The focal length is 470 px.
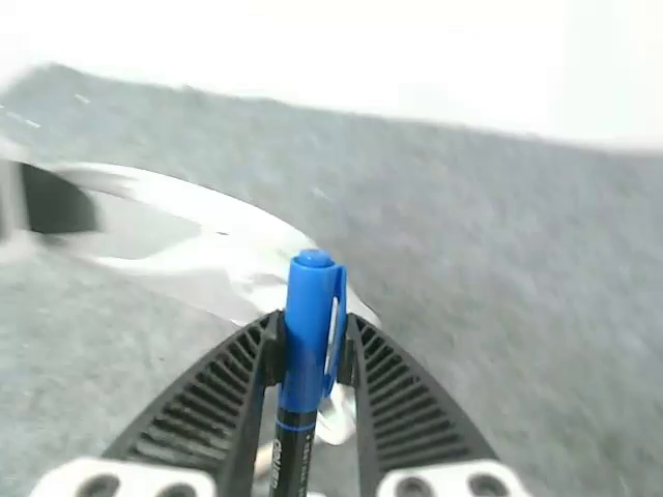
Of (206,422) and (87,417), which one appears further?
(87,417)

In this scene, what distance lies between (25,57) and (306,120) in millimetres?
512

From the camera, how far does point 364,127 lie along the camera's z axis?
0.548m

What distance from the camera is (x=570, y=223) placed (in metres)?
0.420

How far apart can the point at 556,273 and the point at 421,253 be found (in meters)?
0.113

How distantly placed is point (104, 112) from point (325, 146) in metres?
0.341

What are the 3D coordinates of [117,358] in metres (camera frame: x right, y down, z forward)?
(-0.186, 0.091, 0.391)

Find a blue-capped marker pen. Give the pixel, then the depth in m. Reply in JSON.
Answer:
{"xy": [312, 290], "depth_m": 0.125}

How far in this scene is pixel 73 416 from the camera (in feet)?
1.204

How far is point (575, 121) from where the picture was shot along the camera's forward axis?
20.22 inches

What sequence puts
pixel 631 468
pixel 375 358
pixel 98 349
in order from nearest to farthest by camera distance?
pixel 375 358 → pixel 631 468 → pixel 98 349

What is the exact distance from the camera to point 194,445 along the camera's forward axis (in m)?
0.084

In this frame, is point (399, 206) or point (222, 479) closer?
point (222, 479)

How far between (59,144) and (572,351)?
655 mm

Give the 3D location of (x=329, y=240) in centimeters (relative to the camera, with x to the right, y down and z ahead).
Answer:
(-1.1, -0.8, 45.3)

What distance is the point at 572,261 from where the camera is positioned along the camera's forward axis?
39.5 centimetres

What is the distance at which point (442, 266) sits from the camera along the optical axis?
1.348 ft

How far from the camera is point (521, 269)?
398 mm
